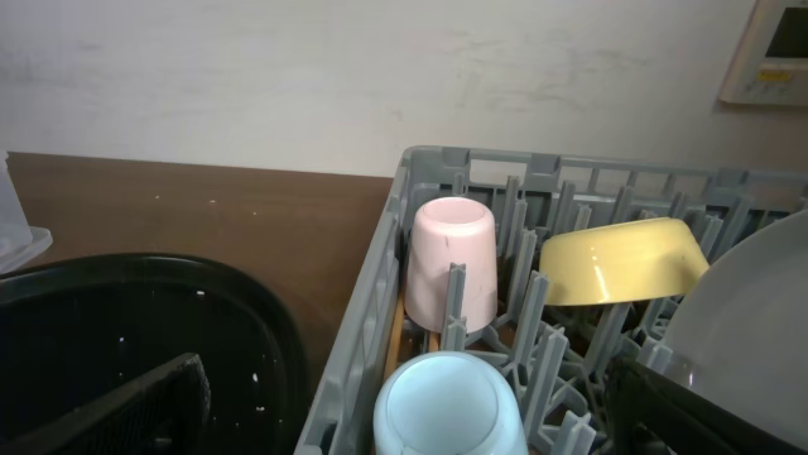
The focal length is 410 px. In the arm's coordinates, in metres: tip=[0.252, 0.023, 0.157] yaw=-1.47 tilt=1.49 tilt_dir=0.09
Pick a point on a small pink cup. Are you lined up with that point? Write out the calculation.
Small pink cup: pixel (452, 228)
Going straight down, the gripper lands: below the image
Error right in the image ≈ 0.036 m
Error up in the image ≈ 0.179 m
Image right, in the arm's axes = (cos(yaw), sin(yaw)) = (cos(-1.47), sin(-1.47)) = (0.101, -0.995)
Image up, in the arm's axes = (-sin(yaw), cos(yaw)) = (0.995, 0.101)
Move = error right * image right + error up * image up = 0.036 * (0.101, -0.995) + 0.179 * (0.995, 0.101) = (0.182, -0.018) m
Goal = tip + move = (0.252, 0.023) + (0.182, -0.018) = (0.434, 0.005) m
Length of the move = sqrt(0.182^2 + (-0.018)^2) = 0.183 m
Lined up (within 0.02 m)? 0.183 >= 0.02, so no
